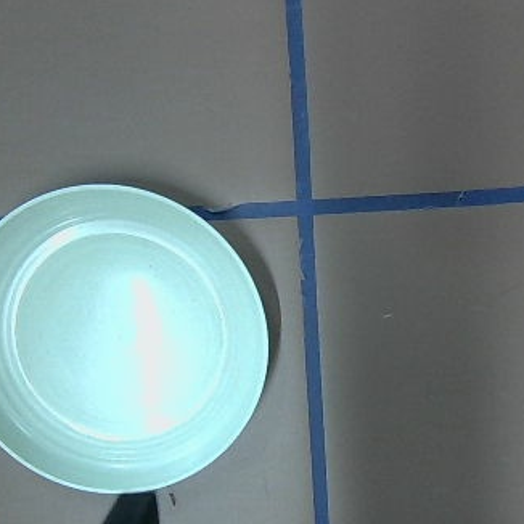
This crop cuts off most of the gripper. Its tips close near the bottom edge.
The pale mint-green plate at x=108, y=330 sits 36.5 cm from the gripper's fingertips.
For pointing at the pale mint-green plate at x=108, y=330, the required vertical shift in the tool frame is down.
